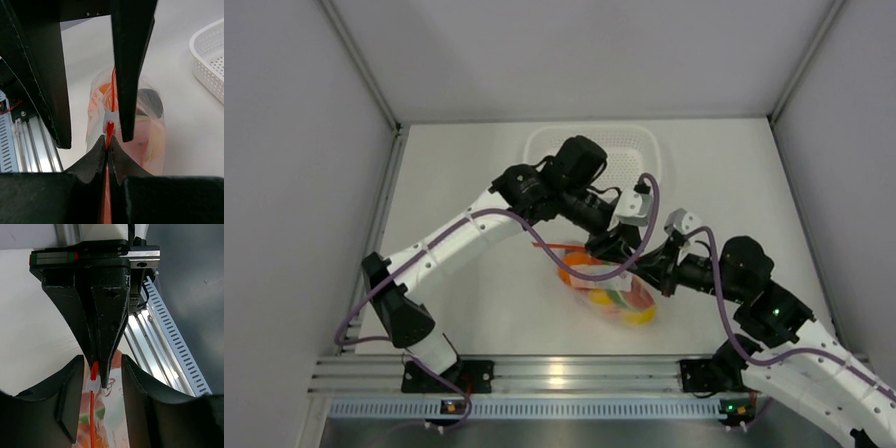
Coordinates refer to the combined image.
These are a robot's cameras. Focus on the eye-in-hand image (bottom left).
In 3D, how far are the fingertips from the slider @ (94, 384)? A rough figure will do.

about 1 in

